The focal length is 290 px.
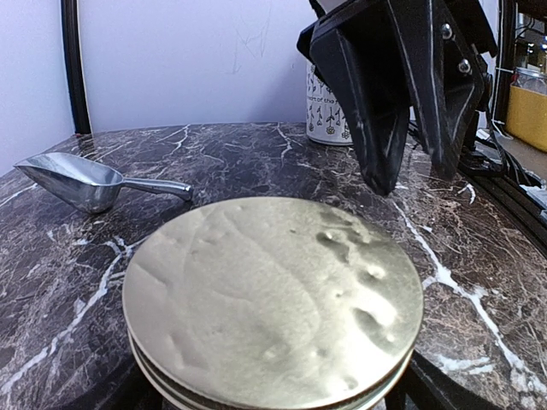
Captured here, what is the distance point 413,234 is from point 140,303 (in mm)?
199

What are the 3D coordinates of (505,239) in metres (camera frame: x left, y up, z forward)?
(-0.200, -0.028, 0.188)

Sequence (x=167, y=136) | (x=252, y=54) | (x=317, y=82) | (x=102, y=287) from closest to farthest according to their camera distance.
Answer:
(x=102, y=287) < (x=317, y=82) < (x=167, y=136) < (x=252, y=54)

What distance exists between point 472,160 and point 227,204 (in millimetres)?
376

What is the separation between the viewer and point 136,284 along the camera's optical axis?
0.231ft

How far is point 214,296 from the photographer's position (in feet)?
0.23

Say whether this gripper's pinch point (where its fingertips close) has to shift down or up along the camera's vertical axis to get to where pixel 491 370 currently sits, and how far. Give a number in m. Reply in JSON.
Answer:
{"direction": "down", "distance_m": 0.026}

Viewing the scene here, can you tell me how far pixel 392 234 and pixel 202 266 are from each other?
17.0cm

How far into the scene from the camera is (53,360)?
109mm

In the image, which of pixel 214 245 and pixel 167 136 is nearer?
pixel 214 245

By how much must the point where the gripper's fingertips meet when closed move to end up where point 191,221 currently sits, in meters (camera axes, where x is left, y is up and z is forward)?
(0.027, 0.049, 0.003)

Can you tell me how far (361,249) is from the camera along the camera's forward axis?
84 mm

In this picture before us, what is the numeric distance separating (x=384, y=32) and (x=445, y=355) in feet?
0.52

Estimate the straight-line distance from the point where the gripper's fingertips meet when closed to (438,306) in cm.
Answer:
10.7

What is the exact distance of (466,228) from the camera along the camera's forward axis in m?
0.21

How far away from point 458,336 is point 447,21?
14.9 centimetres

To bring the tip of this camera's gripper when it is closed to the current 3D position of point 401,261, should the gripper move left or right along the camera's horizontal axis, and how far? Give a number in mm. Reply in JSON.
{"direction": "right", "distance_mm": 37}

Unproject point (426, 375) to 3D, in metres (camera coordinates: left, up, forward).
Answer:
(-0.049, -0.051, 0.070)

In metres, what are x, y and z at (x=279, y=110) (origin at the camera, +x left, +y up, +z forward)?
(-0.027, 0.200, 0.591)

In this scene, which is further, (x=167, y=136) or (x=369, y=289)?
(x=167, y=136)

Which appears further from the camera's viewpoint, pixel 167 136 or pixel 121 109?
pixel 121 109

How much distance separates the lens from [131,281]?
0.233 ft

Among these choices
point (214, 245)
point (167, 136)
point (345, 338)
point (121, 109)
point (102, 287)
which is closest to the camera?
point (345, 338)

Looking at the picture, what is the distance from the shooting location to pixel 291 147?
1.292 ft

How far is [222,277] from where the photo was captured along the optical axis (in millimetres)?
75

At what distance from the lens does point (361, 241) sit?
0.09 m
